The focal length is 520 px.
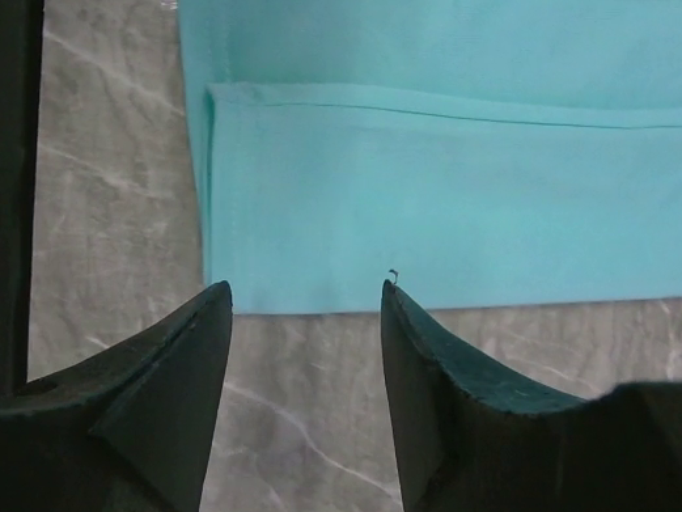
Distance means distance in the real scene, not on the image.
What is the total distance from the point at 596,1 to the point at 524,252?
10.2 centimetres

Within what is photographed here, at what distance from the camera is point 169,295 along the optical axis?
20.8cm

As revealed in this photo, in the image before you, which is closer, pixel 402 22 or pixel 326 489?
pixel 402 22

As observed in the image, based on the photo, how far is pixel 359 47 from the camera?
19.3cm

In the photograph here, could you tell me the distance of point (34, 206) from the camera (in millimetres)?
194

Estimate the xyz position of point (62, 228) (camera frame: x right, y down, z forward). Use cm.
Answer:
(-11.0, -1.1, 19.7)

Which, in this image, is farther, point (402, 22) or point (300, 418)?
point (300, 418)

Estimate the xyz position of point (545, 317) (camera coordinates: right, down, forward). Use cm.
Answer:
(8.9, 2.7, 22.8)

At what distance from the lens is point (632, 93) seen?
208 millimetres

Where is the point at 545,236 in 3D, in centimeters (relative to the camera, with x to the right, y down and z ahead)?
(8.6, -0.8, 21.9)

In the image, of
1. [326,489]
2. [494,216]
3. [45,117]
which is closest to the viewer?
[45,117]

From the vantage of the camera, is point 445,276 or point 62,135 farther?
point 445,276

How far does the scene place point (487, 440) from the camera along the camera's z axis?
0.174 feet

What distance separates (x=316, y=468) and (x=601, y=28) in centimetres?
21.9

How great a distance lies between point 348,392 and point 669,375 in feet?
0.49

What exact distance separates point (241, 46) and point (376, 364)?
0.14 metres

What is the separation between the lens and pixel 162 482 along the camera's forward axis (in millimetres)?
89

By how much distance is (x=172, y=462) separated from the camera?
9.4cm

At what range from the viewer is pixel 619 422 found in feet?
0.12

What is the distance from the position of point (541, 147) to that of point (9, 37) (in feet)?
0.68

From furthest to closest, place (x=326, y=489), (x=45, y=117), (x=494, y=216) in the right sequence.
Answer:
(x=326, y=489) → (x=494, y=216) → (x=45, y=117)

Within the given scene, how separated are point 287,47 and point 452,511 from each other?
0.547 feet

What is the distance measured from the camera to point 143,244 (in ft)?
0.66
